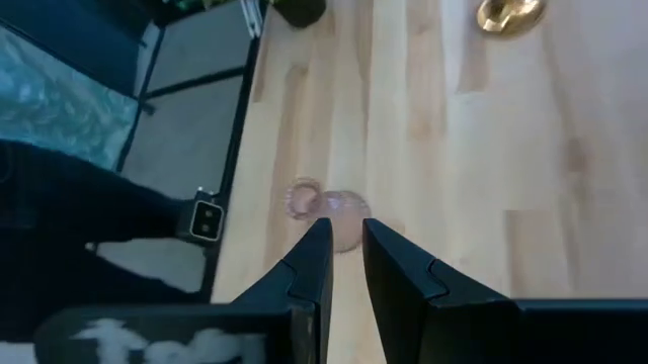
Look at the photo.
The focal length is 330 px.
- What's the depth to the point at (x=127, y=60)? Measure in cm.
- 234.2 cm.
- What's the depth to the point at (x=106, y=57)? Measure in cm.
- 219.7 cm.
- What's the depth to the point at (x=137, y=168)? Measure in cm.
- 212.3 cm.
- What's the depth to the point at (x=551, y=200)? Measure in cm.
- 27.9 cm.
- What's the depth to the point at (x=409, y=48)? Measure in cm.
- 39.8 cm.
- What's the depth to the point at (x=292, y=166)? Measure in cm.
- 41.3 cm.
